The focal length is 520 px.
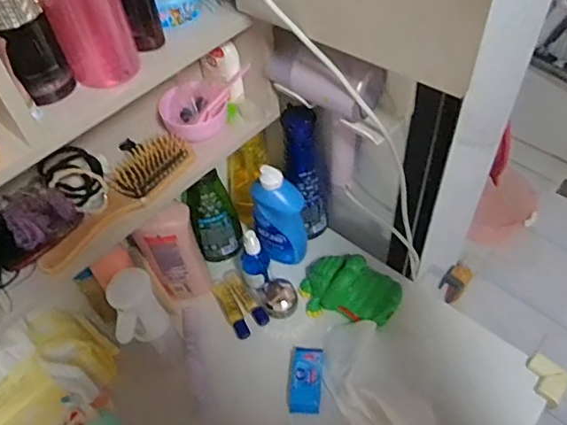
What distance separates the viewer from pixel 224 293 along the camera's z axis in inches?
31.05

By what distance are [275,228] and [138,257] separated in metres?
0.199

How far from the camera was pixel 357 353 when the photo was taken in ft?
2.291

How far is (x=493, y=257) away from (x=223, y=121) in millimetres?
1240

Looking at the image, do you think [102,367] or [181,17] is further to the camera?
[102,367]

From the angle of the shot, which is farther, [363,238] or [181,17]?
[363,238]

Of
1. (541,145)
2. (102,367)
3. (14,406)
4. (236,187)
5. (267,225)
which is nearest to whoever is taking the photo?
(14,406)

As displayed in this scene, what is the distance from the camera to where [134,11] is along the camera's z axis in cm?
49.8

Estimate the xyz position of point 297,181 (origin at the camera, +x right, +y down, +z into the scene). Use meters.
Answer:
(0.021, -0.045, 0.770)

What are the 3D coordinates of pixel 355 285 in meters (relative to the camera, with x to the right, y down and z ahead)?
(0.102, 0.103, 0.728)

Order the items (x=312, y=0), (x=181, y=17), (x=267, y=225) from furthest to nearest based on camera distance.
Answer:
(x=267, y=225), (x=181, y=17), (x=312, y=0)

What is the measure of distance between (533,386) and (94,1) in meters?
0.675

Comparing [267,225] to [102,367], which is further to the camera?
[267,225]

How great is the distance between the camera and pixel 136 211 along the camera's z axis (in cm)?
58.9

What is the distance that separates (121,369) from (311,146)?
0.400 m

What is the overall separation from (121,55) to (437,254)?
1066 mm

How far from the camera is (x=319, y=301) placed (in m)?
0.766

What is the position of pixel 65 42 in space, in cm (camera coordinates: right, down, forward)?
(-19.4, -15.1, 46.7)

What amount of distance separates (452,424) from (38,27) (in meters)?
0.635

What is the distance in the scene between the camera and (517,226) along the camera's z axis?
163.8cm

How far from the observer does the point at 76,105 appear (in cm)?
50.1

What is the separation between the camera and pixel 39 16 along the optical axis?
1.459 feet

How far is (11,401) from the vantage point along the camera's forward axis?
624 mm
